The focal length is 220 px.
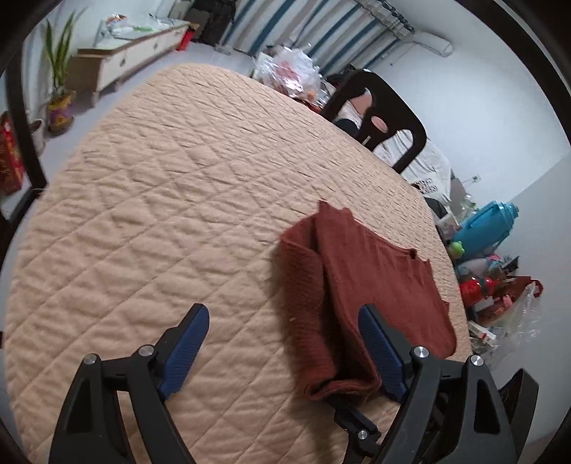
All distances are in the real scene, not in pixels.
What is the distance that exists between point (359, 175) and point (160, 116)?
0.33 m

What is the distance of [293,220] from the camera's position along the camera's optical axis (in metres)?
0.21

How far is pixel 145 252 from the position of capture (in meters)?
0.12

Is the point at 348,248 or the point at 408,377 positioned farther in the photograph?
the point at 348,248

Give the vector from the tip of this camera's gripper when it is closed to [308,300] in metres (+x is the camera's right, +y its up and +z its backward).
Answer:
(0.019, -0.004, -0.021)

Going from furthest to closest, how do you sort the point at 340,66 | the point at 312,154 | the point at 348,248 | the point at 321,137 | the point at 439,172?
1. the point at 340,66
2. the point at 439,172
3. the point at 321,137
4. the point at 312,154
5. the point at 348,248

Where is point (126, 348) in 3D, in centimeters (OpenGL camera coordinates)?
(-8.7, -5.7, -9.0)

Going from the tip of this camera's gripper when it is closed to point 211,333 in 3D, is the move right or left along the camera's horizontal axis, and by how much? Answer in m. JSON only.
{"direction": "left", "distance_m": 0.043}

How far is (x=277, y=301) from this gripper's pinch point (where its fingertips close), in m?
0.03

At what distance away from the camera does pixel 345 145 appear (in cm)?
41.1

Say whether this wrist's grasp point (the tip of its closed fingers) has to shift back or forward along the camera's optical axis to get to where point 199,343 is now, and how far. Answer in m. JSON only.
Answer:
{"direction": "back", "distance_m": 0.036}

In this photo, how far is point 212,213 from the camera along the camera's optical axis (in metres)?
0.16

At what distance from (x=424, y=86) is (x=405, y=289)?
135.76 inches

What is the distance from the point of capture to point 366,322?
0.10m

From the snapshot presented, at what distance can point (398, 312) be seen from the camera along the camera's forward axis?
0.21 meters

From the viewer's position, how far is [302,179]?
254mm

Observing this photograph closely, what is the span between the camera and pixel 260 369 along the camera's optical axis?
0.424 ft

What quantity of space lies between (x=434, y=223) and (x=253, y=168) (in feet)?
2.51

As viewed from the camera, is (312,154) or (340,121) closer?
(312,154)

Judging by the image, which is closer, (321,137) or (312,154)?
(312,154)

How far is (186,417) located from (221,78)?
0.43 metres

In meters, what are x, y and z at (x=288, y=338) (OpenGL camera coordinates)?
(0.005, -0.068, -0.152)

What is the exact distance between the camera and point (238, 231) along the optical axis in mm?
170

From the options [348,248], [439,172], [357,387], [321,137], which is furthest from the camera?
[439,172]

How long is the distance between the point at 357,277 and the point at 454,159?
248.6 centimetres

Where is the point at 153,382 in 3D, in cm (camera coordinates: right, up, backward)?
(-4.4, -4.6, -5.4)

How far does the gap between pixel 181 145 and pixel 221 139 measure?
0.163 feet
